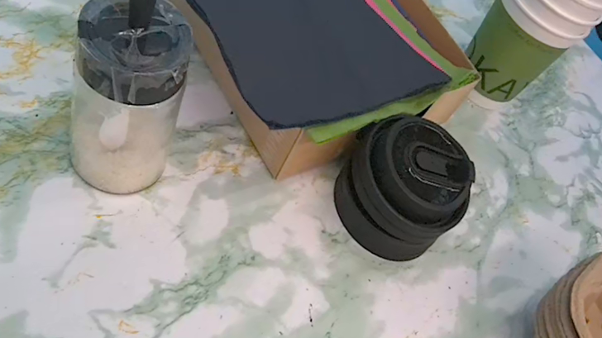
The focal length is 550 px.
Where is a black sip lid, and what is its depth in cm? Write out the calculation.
Position in the image: (400, 194)
Endpoints: (352, 235), (451, 136)
Size in the image = √((451 − 352)² + (235 − 136)²) = 140 px
Real size ≈ 10.0 cm
Distance from the camera = focal length × real size / size in the image = 550 × 10.0 / 140 = 39.3 cm
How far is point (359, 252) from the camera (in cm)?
41.5
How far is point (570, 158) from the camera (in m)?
0.573
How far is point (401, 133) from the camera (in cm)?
39.9
